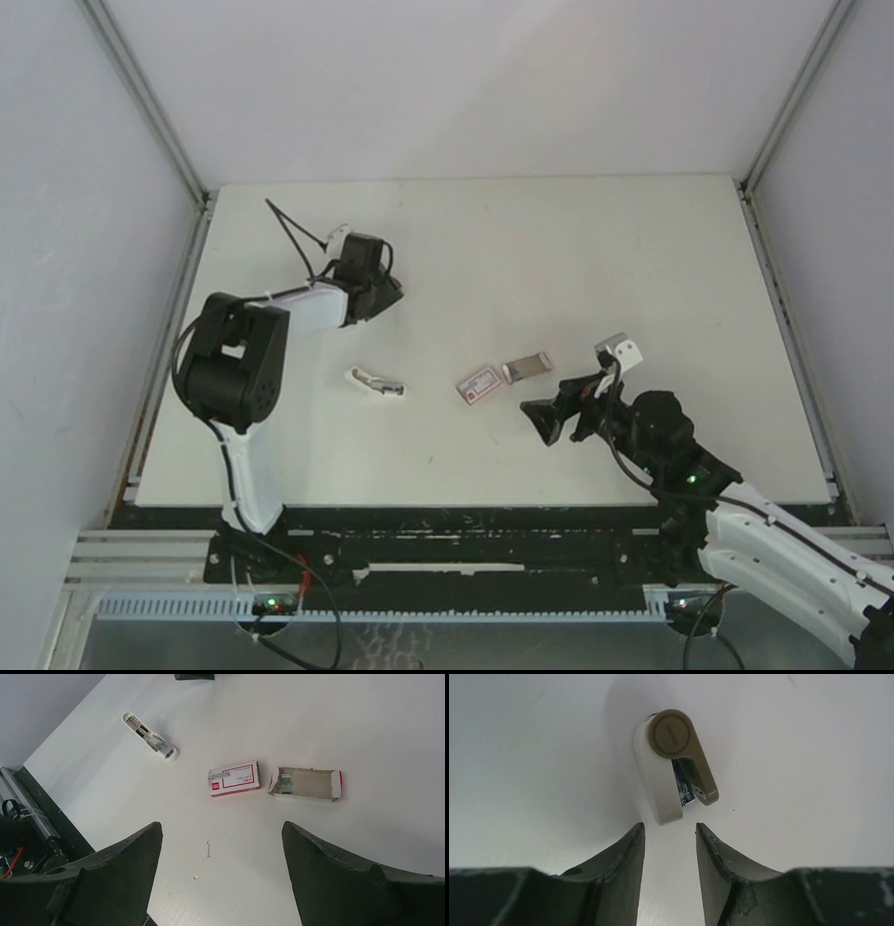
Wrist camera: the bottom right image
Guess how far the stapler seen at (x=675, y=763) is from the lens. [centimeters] 13.5 cm
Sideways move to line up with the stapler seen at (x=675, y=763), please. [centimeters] Right 0.3 cm
